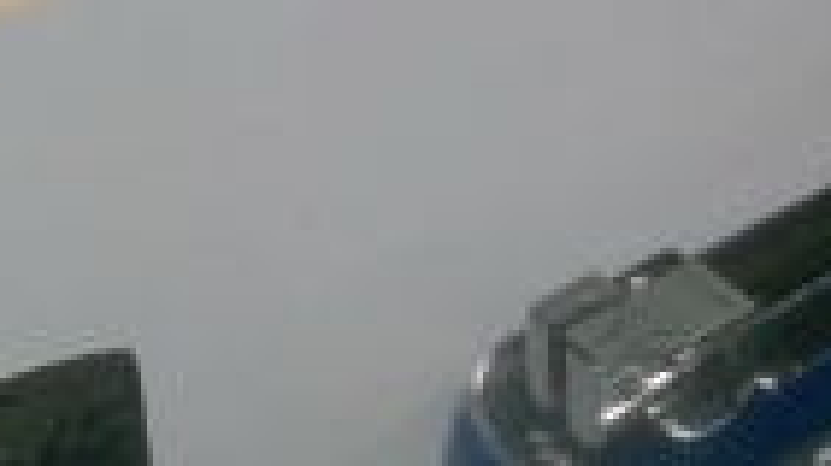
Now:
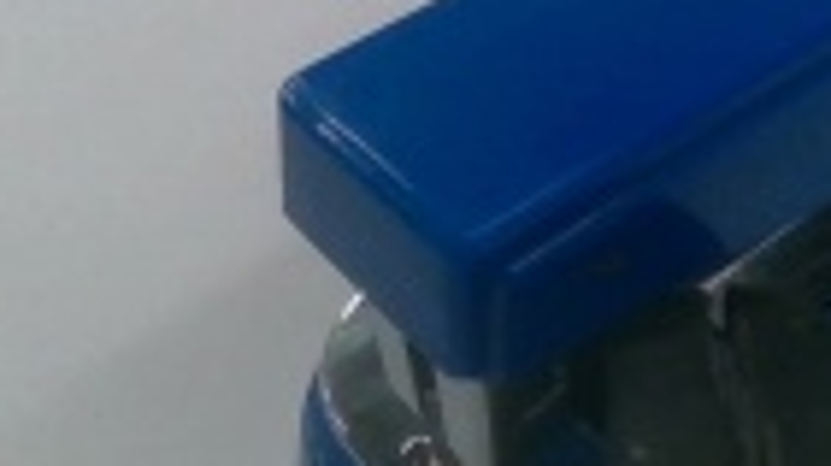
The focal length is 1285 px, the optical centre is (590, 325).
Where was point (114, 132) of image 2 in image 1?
[299, 244]
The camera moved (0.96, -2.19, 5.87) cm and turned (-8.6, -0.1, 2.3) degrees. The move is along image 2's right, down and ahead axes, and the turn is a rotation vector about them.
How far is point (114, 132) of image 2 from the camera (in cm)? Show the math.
Same point in image 1: (299, 244)
Lens distortion: small
With the camera's turn undone = (299, 244) rotated by (8.6, 0.1, -2.3) degrees = (288, 59)
Disparity in x = 288 - 114 = 174 px
Pixels from centre = 288 - 590 = -302 px
Depth = (focal length × move right - pixels from centre × move ahead) / disparity = (1285 × 0.96 - (-302) × 5.87) / 174 = (1233.6 - (-1772.74)) / 174 = 3006.34 / 174 = 17.3 cm
